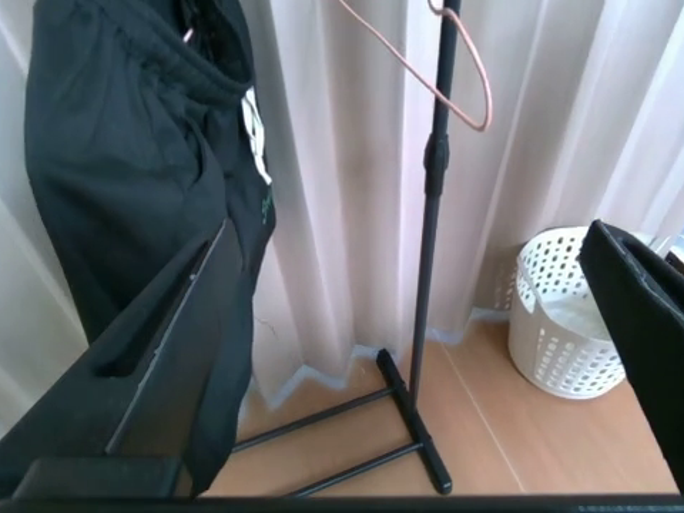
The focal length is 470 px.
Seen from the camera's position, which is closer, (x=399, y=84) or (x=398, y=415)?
(x=399, y=84)

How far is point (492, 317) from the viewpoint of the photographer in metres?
1.437

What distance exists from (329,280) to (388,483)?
0.529m

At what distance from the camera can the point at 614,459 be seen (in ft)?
3.621

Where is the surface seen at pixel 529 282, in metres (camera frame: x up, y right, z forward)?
(-0.062, 0.445, 1.067)

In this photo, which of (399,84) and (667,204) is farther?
(667,204)

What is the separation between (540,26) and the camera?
746 millimetres

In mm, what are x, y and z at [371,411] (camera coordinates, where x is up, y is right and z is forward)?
(-419, 81, 1252)

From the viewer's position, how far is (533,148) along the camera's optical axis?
3.194 feet

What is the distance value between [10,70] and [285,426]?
947 mm

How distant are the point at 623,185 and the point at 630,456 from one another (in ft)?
2.255

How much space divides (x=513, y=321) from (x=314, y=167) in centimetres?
71.9

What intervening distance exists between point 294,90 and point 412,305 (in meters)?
0.718

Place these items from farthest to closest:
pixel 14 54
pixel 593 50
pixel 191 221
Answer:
1. pixel 593 50
2. pixel 14 54
3. pixel 191 221

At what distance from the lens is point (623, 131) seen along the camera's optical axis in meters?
0.984

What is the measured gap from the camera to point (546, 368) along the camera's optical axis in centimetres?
114.3

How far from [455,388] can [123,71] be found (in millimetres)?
1155

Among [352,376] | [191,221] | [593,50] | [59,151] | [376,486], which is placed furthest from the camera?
[352,376]

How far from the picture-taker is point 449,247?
1130 millimetres

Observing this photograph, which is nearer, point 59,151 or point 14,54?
point 59,151

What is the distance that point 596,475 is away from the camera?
42.68 inches

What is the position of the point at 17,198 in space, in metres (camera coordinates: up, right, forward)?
(0.082, -0.457, 0.691)

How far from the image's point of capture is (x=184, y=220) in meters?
0.407
